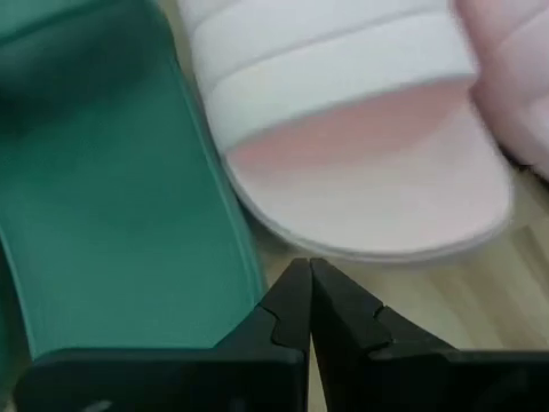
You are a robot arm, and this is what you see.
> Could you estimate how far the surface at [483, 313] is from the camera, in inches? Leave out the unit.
10.5
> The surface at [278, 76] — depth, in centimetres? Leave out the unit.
11.5
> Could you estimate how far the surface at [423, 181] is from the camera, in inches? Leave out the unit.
4.9
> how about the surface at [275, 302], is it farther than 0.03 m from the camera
Yes
